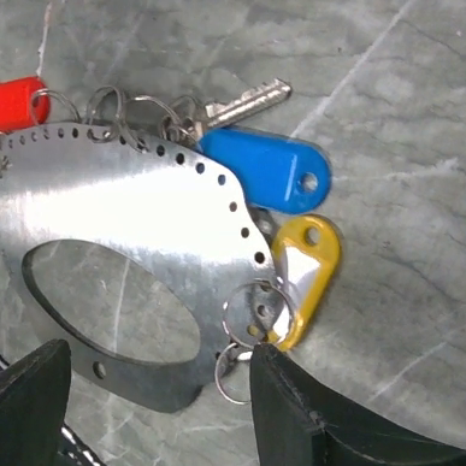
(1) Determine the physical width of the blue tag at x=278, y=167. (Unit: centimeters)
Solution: Around 2.2 cm across.
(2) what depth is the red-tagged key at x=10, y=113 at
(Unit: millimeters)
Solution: Close to 241 mm.
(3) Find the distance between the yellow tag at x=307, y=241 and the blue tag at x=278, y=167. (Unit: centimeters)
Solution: Just about 2.5 cm.
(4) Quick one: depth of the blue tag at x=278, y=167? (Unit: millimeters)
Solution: That's 165 mm.
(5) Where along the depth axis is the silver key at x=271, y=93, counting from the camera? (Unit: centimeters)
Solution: Somewhere near 16.3 cm.
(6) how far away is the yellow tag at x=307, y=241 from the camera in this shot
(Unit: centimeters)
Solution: Somewhere near 16.7 cm.
